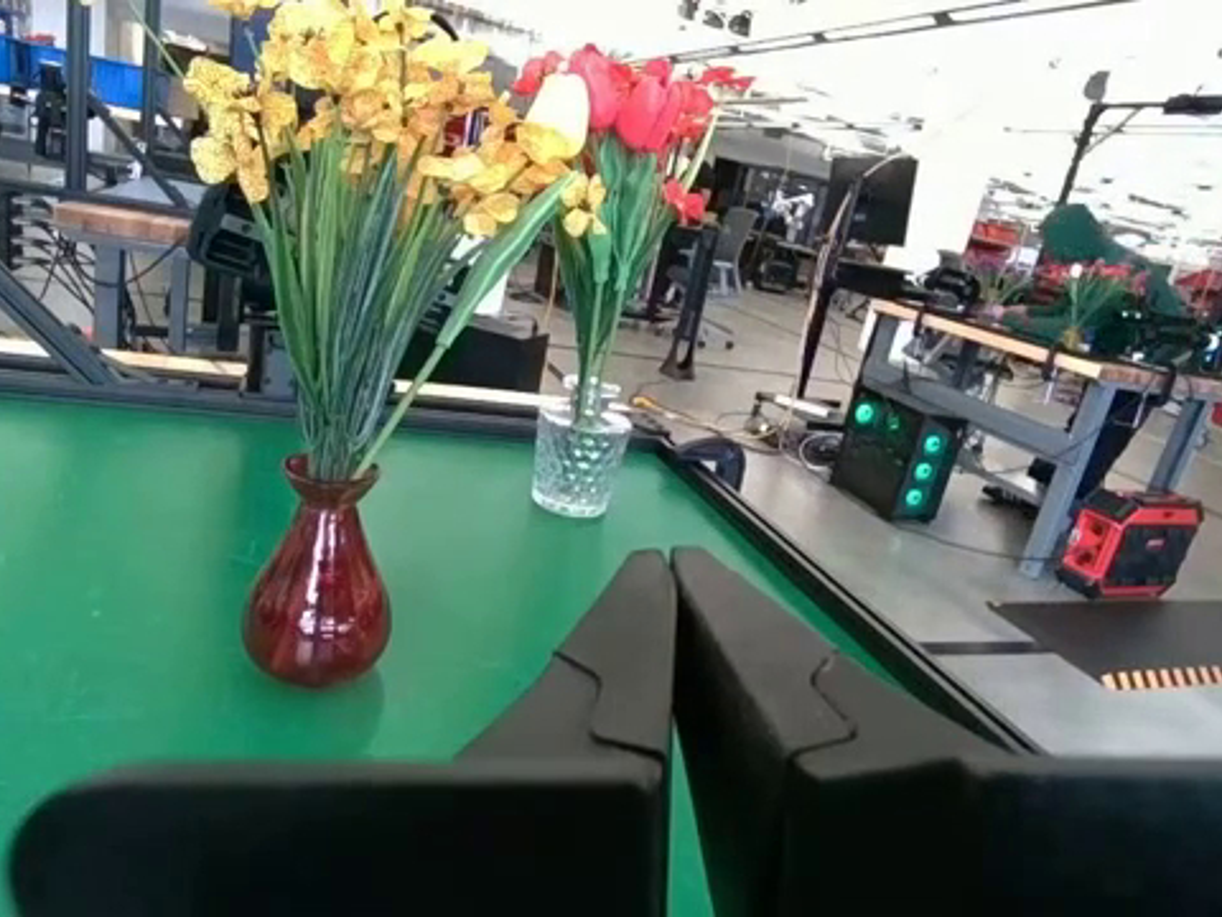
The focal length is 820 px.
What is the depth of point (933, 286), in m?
3.833
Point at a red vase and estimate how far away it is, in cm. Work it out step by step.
Location: (316, 602)
Edge pixels: (307, 683), (342, 482)
Size in the image = √((342 - 307)² + (683 - 482)²) = 204 px
True size ≈ 9.3 cm
Distance from the camera = focal length × true size / size in the image = 820 × 9.3 / 204 = 37.4 cm
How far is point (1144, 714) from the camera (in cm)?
233.1
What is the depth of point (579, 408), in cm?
62.7
